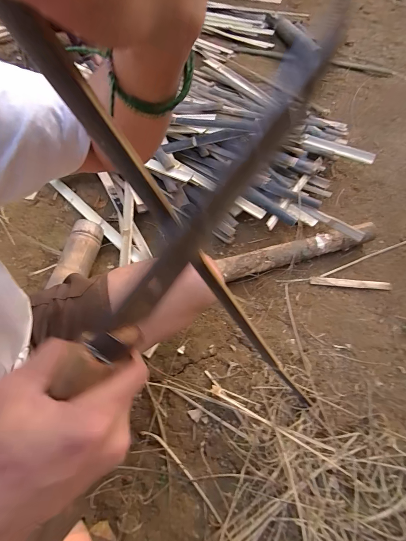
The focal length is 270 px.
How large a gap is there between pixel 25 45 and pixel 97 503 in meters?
0.75

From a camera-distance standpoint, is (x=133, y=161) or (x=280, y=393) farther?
(x=280, y=393)

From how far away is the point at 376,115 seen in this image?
4.278 feet

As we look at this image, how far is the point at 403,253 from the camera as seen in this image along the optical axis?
91.0 centimetres

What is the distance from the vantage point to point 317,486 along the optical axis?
561 mm

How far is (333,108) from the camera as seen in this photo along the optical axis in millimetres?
1331

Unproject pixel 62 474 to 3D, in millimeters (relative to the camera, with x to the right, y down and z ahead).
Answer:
(-76, 111, 147)

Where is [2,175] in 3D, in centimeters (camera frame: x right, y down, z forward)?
(-17.9, -8.5, 24.4)

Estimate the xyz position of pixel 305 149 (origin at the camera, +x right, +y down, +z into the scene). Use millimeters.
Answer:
(355, -418, 939)

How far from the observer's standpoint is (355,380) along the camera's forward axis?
0.69 meters

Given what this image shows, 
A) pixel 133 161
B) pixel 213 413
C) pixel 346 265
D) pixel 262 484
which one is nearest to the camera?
pixel 133 161

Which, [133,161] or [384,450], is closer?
[133,161]

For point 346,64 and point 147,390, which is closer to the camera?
point 147,390

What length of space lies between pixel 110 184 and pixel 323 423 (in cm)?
92.8

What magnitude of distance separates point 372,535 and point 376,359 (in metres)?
0.36

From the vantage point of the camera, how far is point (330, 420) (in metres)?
0.64

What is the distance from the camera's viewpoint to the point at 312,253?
826 mm

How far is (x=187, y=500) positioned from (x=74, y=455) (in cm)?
56.2

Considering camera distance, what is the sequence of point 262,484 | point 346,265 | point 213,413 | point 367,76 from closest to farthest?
point 262,484 → point 213,413 → point 346,265 → point 367,76

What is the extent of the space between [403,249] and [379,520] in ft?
2.46

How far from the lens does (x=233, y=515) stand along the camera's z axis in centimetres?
54.5

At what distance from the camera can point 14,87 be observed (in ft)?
0.72

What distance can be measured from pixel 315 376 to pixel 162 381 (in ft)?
1.26
